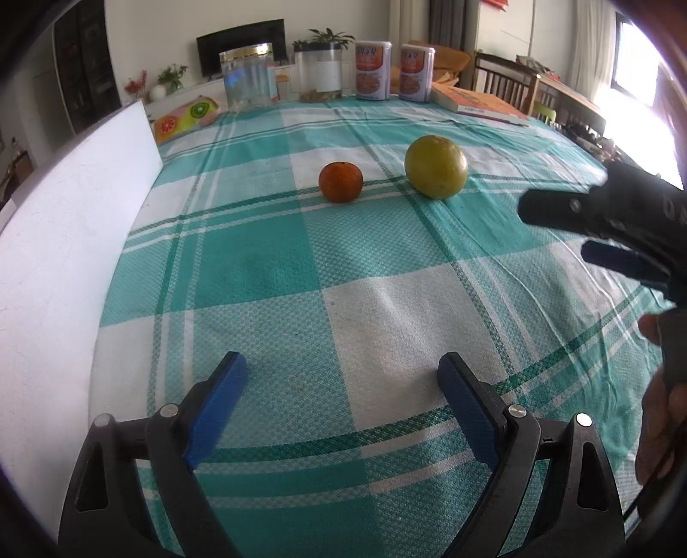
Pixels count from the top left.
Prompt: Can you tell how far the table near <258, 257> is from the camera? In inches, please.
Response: around 6.1 inches

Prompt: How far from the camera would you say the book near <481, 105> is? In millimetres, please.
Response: around 365 millimetres

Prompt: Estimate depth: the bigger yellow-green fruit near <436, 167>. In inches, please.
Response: around 6.4 inches

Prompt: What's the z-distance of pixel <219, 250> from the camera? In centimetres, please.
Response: around 15.9 centimetres

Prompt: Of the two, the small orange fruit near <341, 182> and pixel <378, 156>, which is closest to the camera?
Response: the small orange fruit near <341, 182>

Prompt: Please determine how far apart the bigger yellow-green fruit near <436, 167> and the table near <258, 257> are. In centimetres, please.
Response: around 13.2 centimetres

